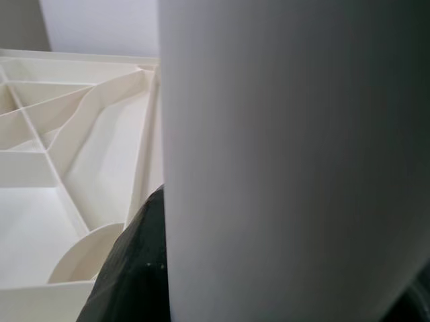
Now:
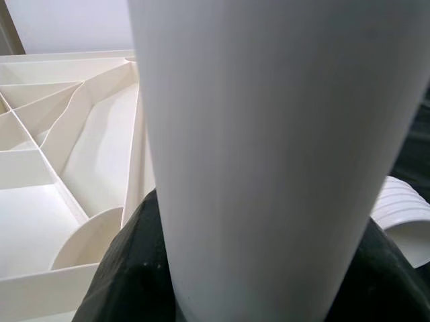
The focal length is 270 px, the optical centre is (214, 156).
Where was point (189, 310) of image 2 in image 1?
out of view
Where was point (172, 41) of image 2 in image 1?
out of view
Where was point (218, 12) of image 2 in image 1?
out of view
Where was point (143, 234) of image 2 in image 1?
on the gripper
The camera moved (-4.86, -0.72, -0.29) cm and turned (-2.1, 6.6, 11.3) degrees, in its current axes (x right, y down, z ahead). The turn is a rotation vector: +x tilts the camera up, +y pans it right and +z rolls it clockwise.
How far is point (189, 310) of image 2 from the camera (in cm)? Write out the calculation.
In image 1: out of view, so can't triangulate
Depth: about 6.1 cm
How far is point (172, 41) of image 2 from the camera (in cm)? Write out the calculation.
In image 1: out of view, so can't triangulate
Depth: about 4.7 cm
